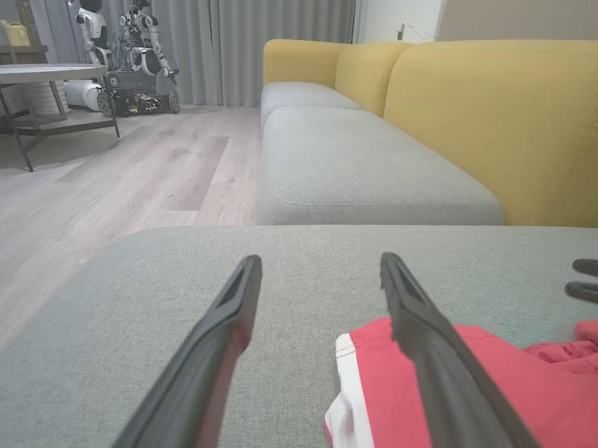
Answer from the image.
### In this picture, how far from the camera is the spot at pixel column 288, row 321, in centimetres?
28.5 centimetres

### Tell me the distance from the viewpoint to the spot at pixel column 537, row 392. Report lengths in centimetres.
17.6 centimetres

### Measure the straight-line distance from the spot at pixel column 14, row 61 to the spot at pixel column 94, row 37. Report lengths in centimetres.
97.0 centimetres

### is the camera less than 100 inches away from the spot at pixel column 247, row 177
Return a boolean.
true

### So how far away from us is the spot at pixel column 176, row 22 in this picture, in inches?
124.9 inches

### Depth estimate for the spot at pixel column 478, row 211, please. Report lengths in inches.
25.7 inches

